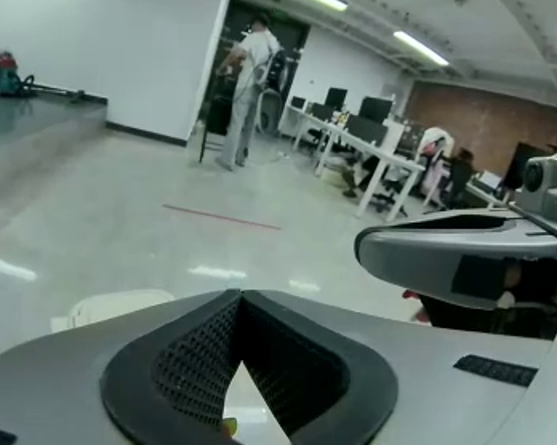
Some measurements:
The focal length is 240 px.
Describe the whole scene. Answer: The camera looks out over a gripper with dark, textured fingers into a bright office with a shiny pale floor and a red line on it. A person in light clothes stands by a dark opening in the white wall, and white desks with black monitors run along the right towards a brown wall. Another gray robot part with a camera-like device juts in from the right.
Depth to pixel (332, 192), please. Answer in feet. Just the number. Answer: 9.8
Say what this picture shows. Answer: A tilted view past dark gripper fingers into an office, with a person standing near a dark doorway and white desks with monitors on the right.
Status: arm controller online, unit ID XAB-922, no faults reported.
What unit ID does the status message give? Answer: XAB-922
Compared with the spot located at (109, 308), is pixel (90, 252) closer to the camera? Return a boolean. Answer: false
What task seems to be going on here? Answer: It isn't clear; the gripper is simply over a pale surface in an office and doesn't seem to be holding anything.
What's the z-distance of pixel (56, 111) from the camera? Answer in feet. Just the number. Answer: 4.8
